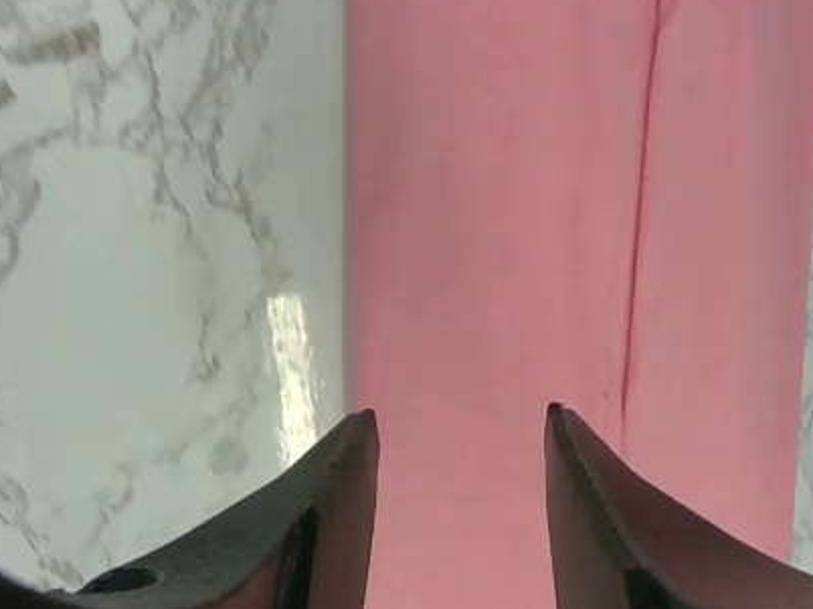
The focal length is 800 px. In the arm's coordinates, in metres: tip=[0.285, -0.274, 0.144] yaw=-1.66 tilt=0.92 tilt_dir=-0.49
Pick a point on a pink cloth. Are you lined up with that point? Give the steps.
Pink cloth: at (587, 21)
Where the gripper would land if it went straight down: (282, 368)
Offset right in the picture ≈ 0.118 m
Offset up in the picture ≈ 0.130 m
Picture right, in the arm's axes = (cos(yaw), sin(yaw)) = (cos(-1.66), sin(-1.66)) = (-0.089, -0.996)
Picture up, in the arm's axes = (-sin(yaw), cos(yaw)) = (0.996, -0.089)
Move = offset right · picture right + offset up · picture up = 0.118 · (-0.089, -0.996) + 0.130 · (0.996, -0.089) = (0.119, -0.129) m
Goal = tip + move = (0.285, -0.274) + (0.119, -0.129) = (0.404, -0.403) m
Distance to move = √(0.119² + (-0.129)²) = 0.176 m
Lined up (within 0.02 m)? 0.176 ≥ 0.02, so no
